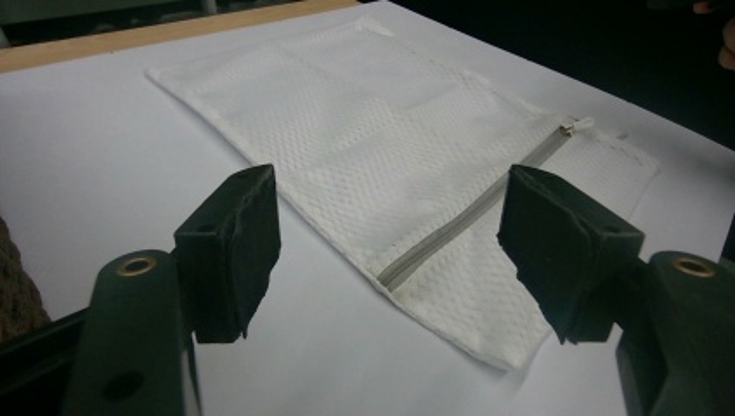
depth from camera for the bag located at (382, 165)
292 mm
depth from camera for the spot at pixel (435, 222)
256 mm
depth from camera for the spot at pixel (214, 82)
346 mm
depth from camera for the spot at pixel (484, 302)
217 mm
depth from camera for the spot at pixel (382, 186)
275 mm
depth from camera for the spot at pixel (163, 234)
219 mm
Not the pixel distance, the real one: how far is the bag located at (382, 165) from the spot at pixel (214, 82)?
182 mm
